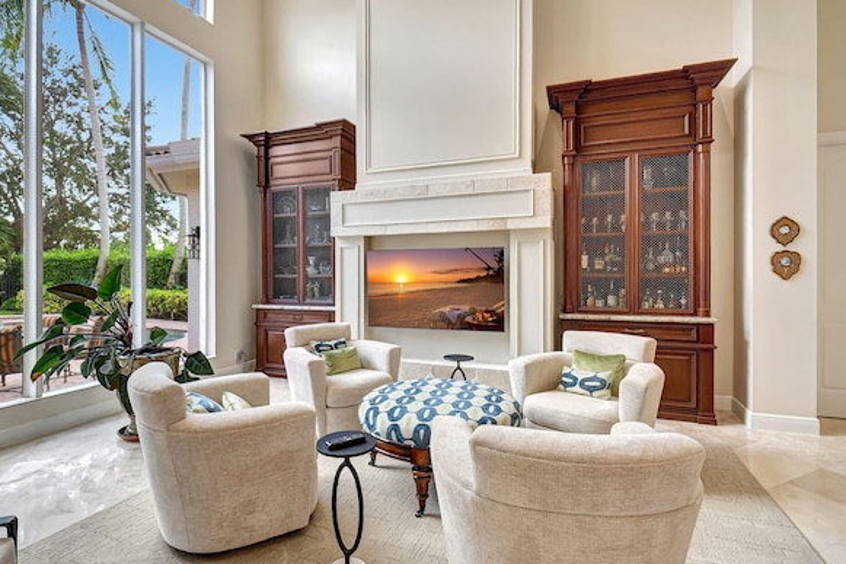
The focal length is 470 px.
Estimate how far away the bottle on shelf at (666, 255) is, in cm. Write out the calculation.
Endpoints: (665, 242), (666, 273)
Physical size ~ 28.3 cm
Size in pixels = sqrt((666 - 665)**2 + (273 - 242)**2) = 31 px
Depth = focal length * physical size / size in pixels = 470 * 28.3 / 31 = 429.1 cm
